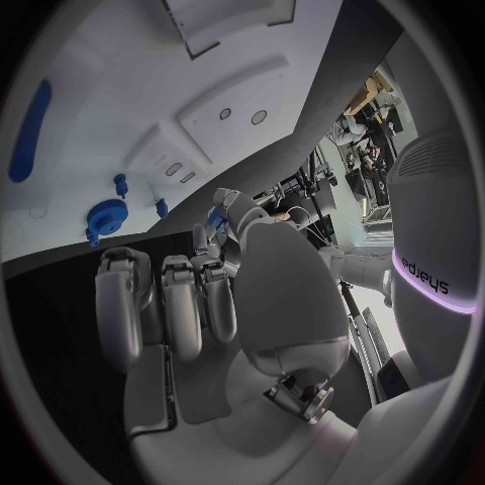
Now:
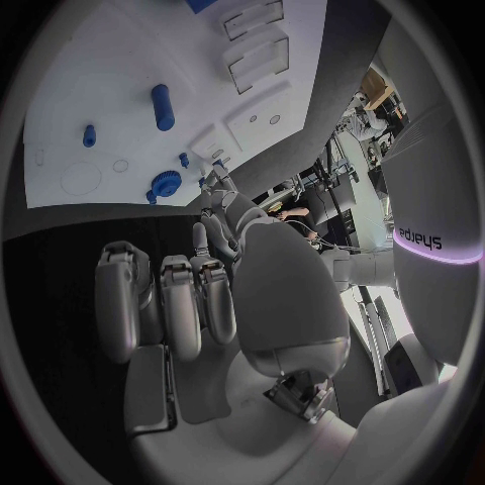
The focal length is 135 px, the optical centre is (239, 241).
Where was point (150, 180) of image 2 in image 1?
[83, 216]
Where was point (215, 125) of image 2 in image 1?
[161, 127]
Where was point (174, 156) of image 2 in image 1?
[105, 180]
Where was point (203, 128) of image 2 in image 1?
[141, 134]
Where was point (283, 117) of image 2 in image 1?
[271, 115]
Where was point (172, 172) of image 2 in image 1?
[111, 201]
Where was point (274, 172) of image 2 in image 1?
[254, 183]
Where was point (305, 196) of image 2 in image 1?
[285, 202]
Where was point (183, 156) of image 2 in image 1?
[119, 179]
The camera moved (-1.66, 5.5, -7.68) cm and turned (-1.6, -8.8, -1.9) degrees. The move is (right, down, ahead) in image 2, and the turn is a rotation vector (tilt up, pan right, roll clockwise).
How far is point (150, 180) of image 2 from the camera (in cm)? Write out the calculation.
In image 1: (83, 216)
Lens distortion: too large to triangulate
Estimated depth ≈ 20.9 cm
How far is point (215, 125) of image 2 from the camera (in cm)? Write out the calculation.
In image 1: (161, 127)
Lens distortion: too large to triangulate
Estimated depth ≈ 18.1 cm
